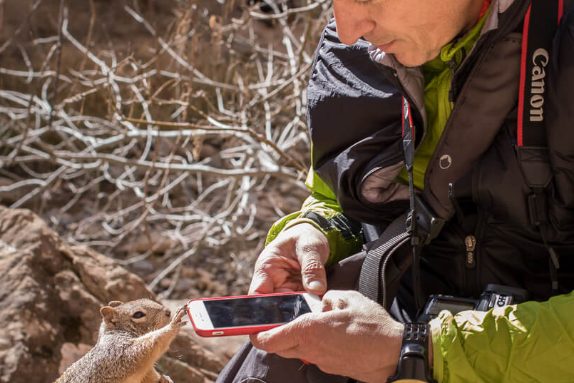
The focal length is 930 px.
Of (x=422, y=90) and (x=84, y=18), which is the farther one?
(x=84, y=18)

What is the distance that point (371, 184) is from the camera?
2.10 meters

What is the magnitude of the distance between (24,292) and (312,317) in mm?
1660

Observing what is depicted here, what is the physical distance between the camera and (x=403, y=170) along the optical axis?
6.87ft

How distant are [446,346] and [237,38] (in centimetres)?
331

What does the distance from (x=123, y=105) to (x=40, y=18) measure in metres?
3.96

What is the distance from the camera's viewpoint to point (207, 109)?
5.74 metres

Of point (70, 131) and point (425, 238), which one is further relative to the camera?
point (70, 131)

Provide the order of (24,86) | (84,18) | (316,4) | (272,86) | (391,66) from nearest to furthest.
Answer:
(391,66)
(316,4)
(272,86)
(24,86)
(84,18)

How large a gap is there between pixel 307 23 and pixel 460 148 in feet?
7.42

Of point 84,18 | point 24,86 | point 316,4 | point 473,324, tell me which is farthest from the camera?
point 84,18

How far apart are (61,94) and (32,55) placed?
0.98 metres

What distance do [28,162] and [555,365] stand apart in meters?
6.78

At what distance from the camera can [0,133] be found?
629 cm

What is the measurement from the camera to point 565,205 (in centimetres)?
180

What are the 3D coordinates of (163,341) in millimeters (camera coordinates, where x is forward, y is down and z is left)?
(2229, 354, 288)

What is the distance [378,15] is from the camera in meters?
1.82

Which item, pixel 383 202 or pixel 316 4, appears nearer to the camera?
pixel 383 202

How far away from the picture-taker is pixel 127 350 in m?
2.22

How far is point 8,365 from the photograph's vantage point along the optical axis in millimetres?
2910

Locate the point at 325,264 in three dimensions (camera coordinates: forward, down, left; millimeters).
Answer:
(2154, 167, -89)

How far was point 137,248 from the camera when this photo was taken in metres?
6.71

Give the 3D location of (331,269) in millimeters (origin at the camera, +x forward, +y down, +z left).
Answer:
(2137, 179, -103)
